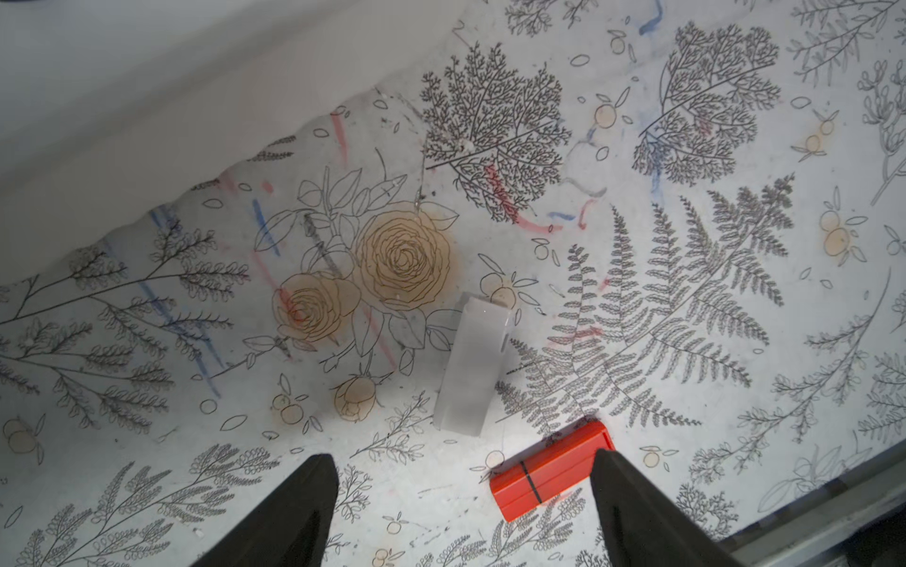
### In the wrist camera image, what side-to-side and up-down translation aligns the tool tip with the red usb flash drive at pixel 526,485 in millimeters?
Shift it 29 millimetres right and 41 millimetres down.

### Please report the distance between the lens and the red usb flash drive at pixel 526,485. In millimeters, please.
Around 132 millimetres.

